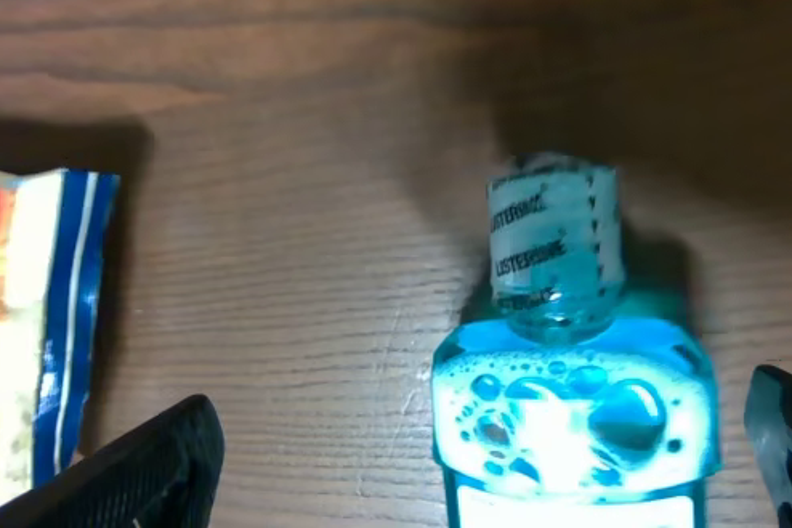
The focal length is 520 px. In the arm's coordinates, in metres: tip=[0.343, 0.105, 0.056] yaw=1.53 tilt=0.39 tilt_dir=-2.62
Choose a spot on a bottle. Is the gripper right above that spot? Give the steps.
Bottle: pixel (576, 389)
Going straight down, the gripper lands at: (489, 378)
Offset right in the image ≈ 0.019 m
Offset up in the image ≈ 0.000 m
Image right, in the arm's axes = (cos(yaw), sin(yaw)) = (cos(1.53), sin(1.53)) = (0.041, 0.999)
Image up, in the arm's axes = (-sin(yaw), cos(yaw)) = (-0.999, 0.041)
Move = offset right × image right + offset up × image up = 0.019 × (0.041, 0.999) + 0.000 × (-0.999, 0.041) = (0.001, 0.019) m
Target = tip + move = (0.343, 0.105) + (0.001, 0.019) = (0.344, 0.124) m
Length of the move = √(0.001² + 0.019²) = 0.019 m
Lined up (within 0.02 m)? 0.019 < 0.02, so yes
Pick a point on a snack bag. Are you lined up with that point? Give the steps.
Snack bag: pixel (31, 217)
Going straight down, the gripper lands at: (489, 378)
Offset right in the image ≈ -0.134 m
Offset up in the image ≈ 0.034 m
Image right, in the arm's axes = (cos(yaw), sin(yaw)) = (cos(1.53), sin(1.53)) = (0.041, 0.999)
Image up, in the arm's axes = (-sin(yaw), cos(yaw)) = (-0.999, 0.041)
Move = offset right × image right + offset up × image up = -0.134 × (0.041, 0.999) + 0.034 × (-0.999, 0.041) = (-0.039, -0.132) m
Target = tip + move = (0.343, 0.105) + (-0.039, -0.132) = (0.304, -0.027) m
Length of the move = √((-0.039)² + (-0.132)²) = 0.138 m
Lined up (within 0.02 m)? 0.138 ≥ 0.02, so no
